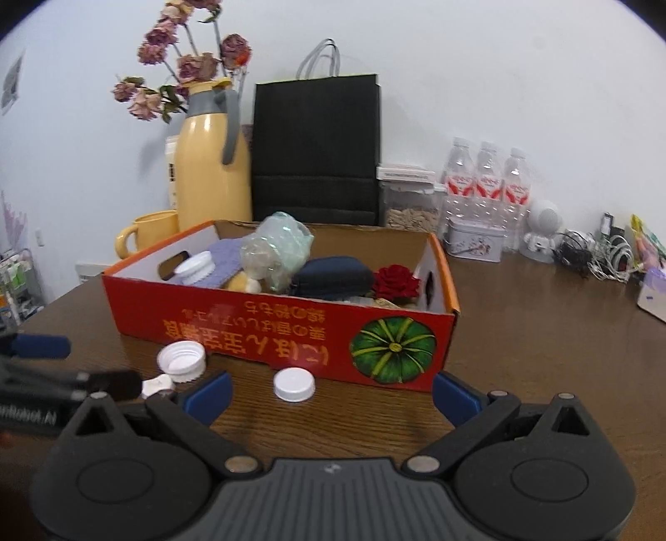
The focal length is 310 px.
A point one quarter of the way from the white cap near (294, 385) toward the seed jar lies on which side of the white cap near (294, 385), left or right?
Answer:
right
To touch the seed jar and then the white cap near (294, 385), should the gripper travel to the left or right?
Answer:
left
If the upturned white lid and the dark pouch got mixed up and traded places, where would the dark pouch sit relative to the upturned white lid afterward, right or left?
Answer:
left
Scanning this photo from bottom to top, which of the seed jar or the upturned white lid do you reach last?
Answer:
the seed jar
